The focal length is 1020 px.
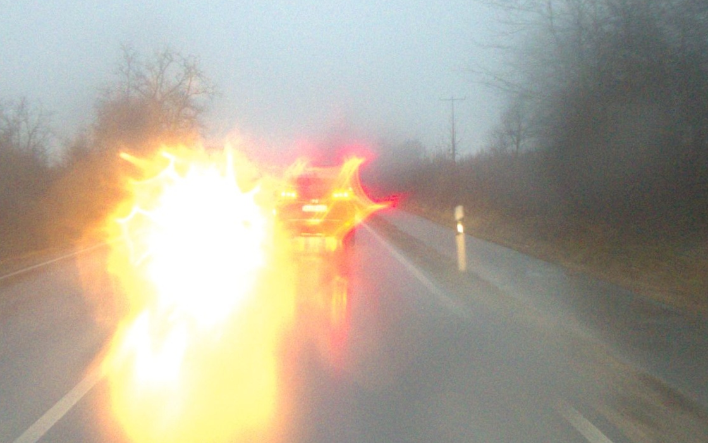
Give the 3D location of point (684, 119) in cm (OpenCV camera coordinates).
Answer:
(786, -230, 2433)

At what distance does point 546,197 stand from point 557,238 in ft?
111

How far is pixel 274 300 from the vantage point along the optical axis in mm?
20698

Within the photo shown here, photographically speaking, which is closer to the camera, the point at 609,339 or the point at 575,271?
the point at 609,339

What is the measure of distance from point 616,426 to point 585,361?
2.36 meters

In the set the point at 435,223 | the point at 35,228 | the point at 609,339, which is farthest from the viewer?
the point at 35,228

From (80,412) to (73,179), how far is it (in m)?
33.4

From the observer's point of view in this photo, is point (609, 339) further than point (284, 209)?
No

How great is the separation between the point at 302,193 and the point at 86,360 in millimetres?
12891

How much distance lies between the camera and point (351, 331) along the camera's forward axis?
20787 mm

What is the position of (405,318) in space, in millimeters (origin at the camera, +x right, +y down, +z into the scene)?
(563, 1004, 11206)

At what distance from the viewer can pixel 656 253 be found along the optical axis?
61.2 feet

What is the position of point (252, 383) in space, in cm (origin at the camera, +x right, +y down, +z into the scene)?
(-75, 115, 763)

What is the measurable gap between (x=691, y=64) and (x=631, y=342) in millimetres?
15569

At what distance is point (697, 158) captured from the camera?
29.5 metres

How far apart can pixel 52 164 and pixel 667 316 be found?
1094 inches

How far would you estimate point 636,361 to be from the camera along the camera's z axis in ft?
32.2

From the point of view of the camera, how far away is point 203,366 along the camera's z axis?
27.4ft

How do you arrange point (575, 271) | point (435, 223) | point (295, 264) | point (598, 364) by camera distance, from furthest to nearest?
point (295, 264) → point (575, 271) → point (435, 223) → point (598, 364)

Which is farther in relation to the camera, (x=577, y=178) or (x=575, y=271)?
(x=577, y=178)

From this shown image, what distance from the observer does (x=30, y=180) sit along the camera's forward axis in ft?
112

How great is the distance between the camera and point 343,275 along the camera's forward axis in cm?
2086

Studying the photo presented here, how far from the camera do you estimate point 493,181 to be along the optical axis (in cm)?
4139
